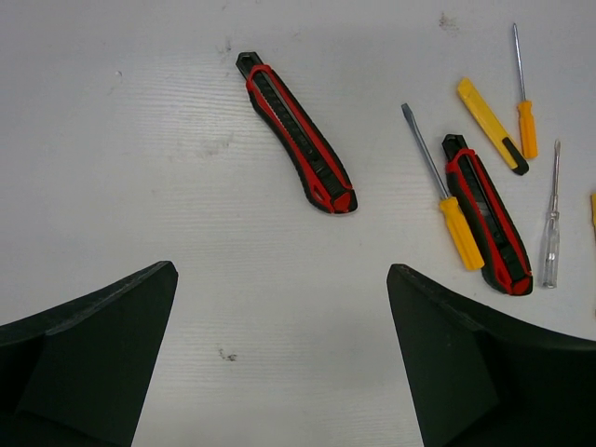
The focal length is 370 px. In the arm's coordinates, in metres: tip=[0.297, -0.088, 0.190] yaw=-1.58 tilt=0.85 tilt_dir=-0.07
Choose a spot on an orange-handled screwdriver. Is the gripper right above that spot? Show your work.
Orange-handled screwdriver: pixel (526, 120)
Going straight down, the gripper lands at: (274, 241)
Gap right in the picture ≈ 0.221 m
Gap up in the picture ≈ 0.108 m
Picture right, in the arm's axes = (cos(yaw), sin(yaw)) = (cos(-1.58), sin(-1.58)) = (-0.009, -1.000)
Picture up, in the arm's axes = (-sin(yaw), cos(yaw)) = (1.000, -0.009)
Move = gap right × picture right + gap up × picture up = 0.221 × (-0.009, -1.000) + 0.108 × (1.000, -0.009) = (0.106, -0.222) m
Target = tip + move = (0.297, -0.088) + (0.106, -0.222) = (0.403, -0.310) m
Length of the move = √(0.106² + (-0.222)²) = 0.246 m
Lined up (within 0.02 m)? 0.246 ≥ 0.02, so no
